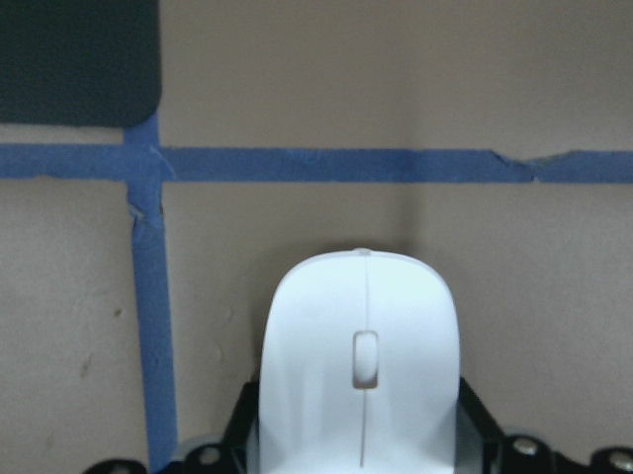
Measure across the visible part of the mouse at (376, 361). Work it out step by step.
Physical size ≈ 5.5 cm
Opposite edges: (262, 361), (458, 361)
Size in pixels = 458 − 262 = 196 px
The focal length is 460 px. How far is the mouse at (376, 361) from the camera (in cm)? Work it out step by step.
Distance from the camera = focal length × physical size ÷ size in pixels = 460 × 5.5 ÷ 196 = 12.9 cm
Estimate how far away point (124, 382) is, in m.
0.148
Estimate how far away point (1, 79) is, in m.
0.125
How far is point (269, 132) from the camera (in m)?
0.132
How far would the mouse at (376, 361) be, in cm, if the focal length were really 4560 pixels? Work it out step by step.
Distance from the camera = focal length × physical size ÷ size in pixels = 4560 × 5.5 ÷ 196 = 128.0 cm
